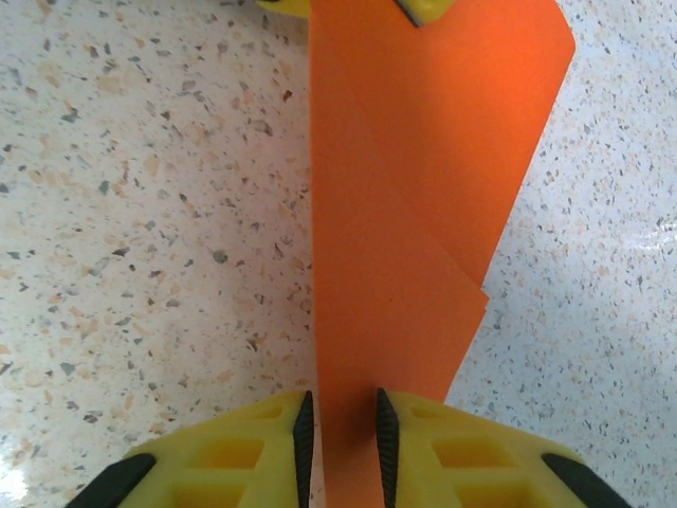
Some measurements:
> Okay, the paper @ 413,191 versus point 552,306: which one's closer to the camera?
paper @ 413,191
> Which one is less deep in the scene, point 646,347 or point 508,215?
point 508,215
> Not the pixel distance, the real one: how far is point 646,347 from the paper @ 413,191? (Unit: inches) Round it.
6
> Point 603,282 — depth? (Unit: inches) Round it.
7
